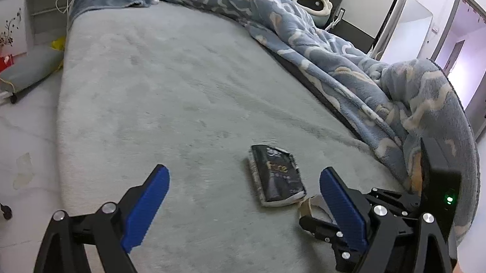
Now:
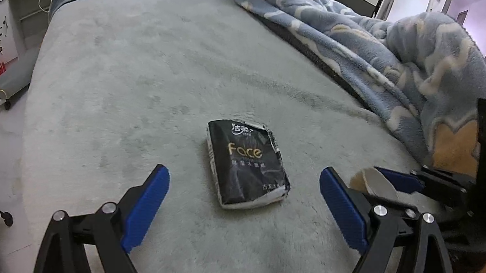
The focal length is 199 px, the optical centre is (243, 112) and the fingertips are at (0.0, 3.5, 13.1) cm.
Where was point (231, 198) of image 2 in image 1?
[272, 197]
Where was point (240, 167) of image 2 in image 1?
[276, 178]
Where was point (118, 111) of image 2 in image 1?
[160, 128]
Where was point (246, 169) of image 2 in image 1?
[279, 179]
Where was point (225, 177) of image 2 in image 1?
[267, 183]
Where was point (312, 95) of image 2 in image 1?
[318, 128]
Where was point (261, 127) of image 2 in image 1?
[285, 151]
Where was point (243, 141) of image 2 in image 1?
[275, 160]
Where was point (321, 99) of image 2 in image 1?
[325, 131]
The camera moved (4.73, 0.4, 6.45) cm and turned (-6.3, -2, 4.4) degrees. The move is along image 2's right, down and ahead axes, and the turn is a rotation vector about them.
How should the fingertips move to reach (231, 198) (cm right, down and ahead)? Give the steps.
In image 1: (272, 197)
Lens distortion: too large to triangulate
Depth ~ 12.3 cm
Right of the camera ~ -0.8 cm
Down from the camera ~ 5.7 cm
Offset = (right, down, depth) - fingertips = (-0.8, 5.7, 12.3) - (0.0, 3.5, 13.1) = (-0.8, 2.2, -0.8) cm
Between the fingers? no
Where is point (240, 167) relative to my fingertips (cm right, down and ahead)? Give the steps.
In image 1: (276, 178)
Lens distortion: small
Corrected for the turn = (276, 178) rotated by (6.3, 2, -4.4) degrees = (286, 152)
Disparity in x = 286 - 240 = 46 px
Pixels from centre = 286 - 243 = 43 px
Depth = (focal length * move right - pixels from centre * move ahead) / disparity = (199 * 4.73 - 43 * 6.45) / 46 = (941.27 - 277.35) / 46 = 663.92 / 46 = 14.4 cm
Right of the camera = (x - centre x) * depth / focal length = (240 - 243) * 14.4 / 199 = -0.2 cm
Down from the camera = (y - centre y) * depth / focal length = (167 - 112) * 14.4 / 199 = 4.0 cm
Offset = (right, down, depth) - fingertips = (-0.2, 4.0, 14.4) - (0.0, 3.5, 13.1) = (-0.2, 0.5, 1.3) cm
Between the fingers? maybe
